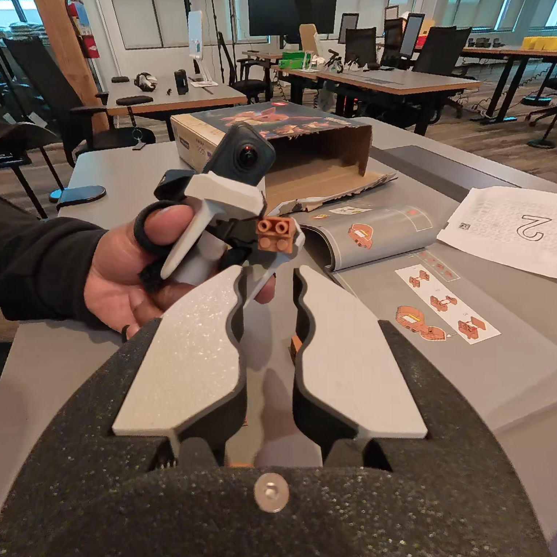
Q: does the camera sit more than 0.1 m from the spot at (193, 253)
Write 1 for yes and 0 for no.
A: 1
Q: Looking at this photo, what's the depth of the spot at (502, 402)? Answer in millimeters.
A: 206
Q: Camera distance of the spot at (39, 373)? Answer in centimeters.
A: 23
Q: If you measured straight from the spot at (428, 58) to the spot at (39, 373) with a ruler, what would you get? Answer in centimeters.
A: 357
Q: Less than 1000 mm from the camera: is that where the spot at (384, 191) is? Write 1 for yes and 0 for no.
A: 1
